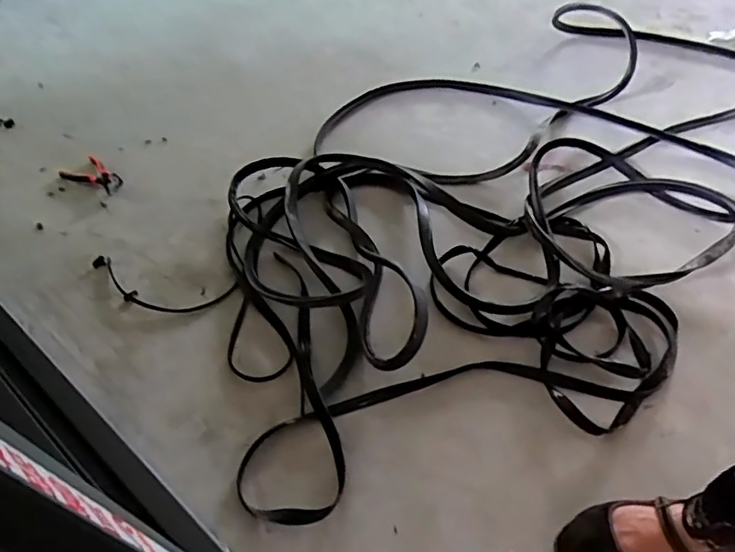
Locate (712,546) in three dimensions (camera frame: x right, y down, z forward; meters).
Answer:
(0.433, 0.339, 0.699)

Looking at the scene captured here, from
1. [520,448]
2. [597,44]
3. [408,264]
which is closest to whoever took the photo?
[520,448]

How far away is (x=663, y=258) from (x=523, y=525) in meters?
0.706

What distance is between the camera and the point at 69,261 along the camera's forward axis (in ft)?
3.845

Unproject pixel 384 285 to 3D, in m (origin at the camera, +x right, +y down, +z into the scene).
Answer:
(0.032, 0.019, 1.088)

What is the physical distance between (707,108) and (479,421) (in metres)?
1.250

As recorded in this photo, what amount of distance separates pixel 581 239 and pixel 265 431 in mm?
790

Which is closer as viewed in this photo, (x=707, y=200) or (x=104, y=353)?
(x=104, y=353)

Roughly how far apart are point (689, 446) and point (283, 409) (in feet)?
2.121

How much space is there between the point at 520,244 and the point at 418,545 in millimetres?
665

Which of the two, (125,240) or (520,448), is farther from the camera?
(125,240)

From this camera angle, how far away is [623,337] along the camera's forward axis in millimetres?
1024

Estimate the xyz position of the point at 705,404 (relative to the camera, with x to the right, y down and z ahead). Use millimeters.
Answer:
(555, 212, 916)

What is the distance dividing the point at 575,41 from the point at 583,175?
761 mm

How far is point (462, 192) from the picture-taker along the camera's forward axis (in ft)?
4.449

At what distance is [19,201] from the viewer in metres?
1.300

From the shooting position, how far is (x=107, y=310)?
42.58 inches

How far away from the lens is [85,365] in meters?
0.984

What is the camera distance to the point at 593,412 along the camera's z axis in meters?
0.941

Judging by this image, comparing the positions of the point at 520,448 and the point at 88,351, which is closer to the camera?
the point at 520,448

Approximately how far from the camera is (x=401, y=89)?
1678 millimetres

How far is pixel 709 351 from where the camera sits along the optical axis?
0.995 metres

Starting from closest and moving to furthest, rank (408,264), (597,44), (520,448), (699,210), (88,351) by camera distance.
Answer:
(520,448) < (88,351) < (408,264) < (699,210) < (597,44)
